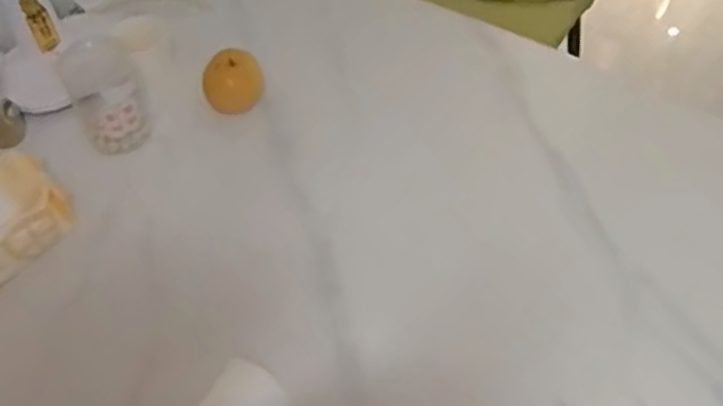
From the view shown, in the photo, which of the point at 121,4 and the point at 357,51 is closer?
the point at 357,51

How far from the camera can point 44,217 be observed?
2.512 feet

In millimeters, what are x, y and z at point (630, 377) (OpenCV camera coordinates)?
(263, 172, 741)

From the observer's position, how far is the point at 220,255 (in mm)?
814

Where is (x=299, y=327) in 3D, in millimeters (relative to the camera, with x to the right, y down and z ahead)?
(-66, 130, 758)

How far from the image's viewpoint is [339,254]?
80.9cm

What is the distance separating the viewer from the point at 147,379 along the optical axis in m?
0.722

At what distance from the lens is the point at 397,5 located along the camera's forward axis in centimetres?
100.2

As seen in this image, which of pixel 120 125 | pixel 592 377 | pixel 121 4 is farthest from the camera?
pixel 121 4

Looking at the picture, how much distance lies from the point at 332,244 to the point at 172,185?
209 mm

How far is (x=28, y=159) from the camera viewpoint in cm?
82.1

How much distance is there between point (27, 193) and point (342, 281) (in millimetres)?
367

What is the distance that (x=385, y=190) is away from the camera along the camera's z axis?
84.5cm

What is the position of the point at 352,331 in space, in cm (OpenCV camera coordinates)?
(-1.1, 13.5, 75.8)

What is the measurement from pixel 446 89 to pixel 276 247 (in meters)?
0.294

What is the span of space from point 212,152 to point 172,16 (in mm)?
301

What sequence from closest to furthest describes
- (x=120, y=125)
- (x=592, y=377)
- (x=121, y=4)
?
1. (x=592, y=377)
2. (x=120, y=125)
3. (x=121, y=4)

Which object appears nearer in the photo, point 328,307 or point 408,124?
point 328,307

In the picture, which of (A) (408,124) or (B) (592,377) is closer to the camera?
(B) (592,377)

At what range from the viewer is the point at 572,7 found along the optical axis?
5.008 ft

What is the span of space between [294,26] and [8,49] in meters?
0.392

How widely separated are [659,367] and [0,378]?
2.159ft

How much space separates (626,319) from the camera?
2.545 feet
